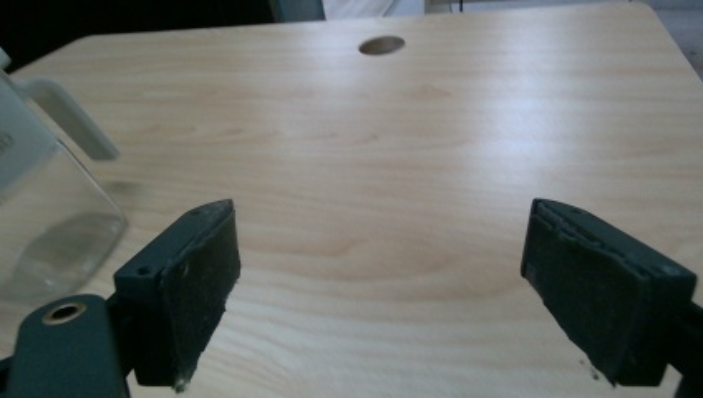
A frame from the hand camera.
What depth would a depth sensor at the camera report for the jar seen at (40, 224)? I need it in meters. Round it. 0.24 metres
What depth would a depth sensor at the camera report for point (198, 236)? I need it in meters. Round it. 0.08 metres
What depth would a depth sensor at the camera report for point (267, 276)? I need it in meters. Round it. 0.19 metres
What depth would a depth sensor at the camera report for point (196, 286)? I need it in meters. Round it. 0.07 metres
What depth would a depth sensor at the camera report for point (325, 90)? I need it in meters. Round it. 0.33 metres
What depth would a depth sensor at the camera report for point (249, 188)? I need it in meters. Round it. 0.25 metres
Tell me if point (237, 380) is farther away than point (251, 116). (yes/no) no
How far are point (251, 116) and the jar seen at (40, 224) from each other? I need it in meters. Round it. 0.17 metres
